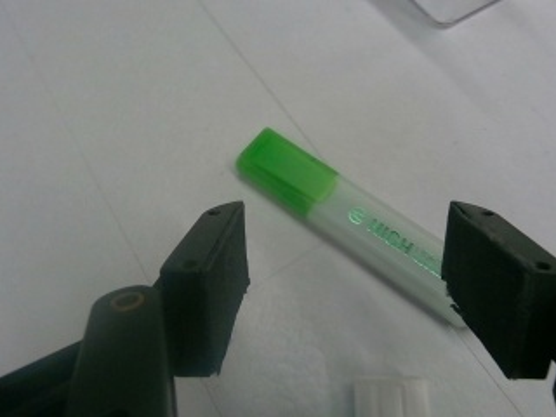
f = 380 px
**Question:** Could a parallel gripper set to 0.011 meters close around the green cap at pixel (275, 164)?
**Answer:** No

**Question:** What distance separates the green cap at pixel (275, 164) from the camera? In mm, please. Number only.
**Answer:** 161

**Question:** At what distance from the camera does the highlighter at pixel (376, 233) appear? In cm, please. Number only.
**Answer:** 15.1

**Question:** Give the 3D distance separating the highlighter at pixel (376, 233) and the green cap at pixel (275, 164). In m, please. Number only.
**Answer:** 0.051

